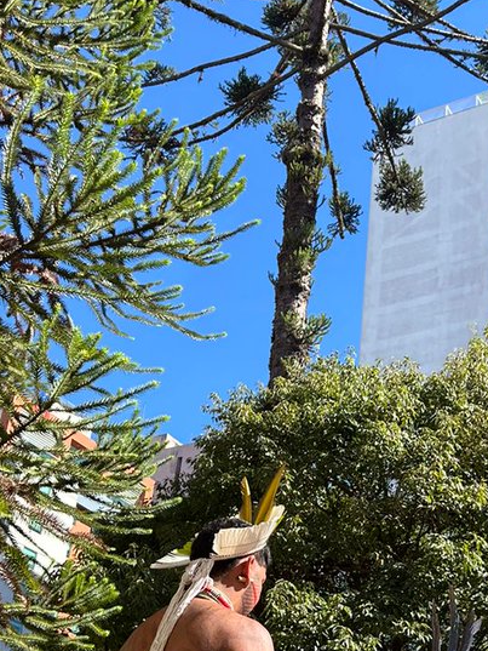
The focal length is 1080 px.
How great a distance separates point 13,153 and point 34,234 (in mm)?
377

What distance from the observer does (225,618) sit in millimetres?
2770

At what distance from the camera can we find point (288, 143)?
588 inches

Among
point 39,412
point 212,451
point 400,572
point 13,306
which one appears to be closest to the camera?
point 39,412

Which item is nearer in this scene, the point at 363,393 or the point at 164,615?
the point at 164,615

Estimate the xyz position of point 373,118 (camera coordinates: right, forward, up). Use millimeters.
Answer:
(1908, 16185, 2975)

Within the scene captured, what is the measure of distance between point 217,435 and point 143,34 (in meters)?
6.34

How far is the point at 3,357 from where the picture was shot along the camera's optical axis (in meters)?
5.18

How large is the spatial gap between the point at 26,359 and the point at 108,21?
2204mm

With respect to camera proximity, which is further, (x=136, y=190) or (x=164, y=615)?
(x=136, y=190)

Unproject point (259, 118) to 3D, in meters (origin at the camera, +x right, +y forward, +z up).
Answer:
(0.29, 18.31, 3.32)

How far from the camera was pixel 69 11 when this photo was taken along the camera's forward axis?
659 centimetres

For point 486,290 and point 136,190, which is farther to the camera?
point 486,290

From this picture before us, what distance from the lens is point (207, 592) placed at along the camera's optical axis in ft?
9.71

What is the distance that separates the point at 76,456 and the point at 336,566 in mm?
6217

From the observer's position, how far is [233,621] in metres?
2.77

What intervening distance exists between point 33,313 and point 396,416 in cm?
646

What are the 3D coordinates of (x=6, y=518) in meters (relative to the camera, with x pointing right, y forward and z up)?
(-1.14, 5.23, -0.93)

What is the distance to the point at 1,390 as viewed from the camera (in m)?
5.18

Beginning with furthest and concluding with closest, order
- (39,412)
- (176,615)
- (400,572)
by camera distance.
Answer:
(400,572) > (39,412) > (176,615)

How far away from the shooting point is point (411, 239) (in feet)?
223

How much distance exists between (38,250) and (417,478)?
21.1ft

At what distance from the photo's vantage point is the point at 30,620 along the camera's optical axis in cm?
570
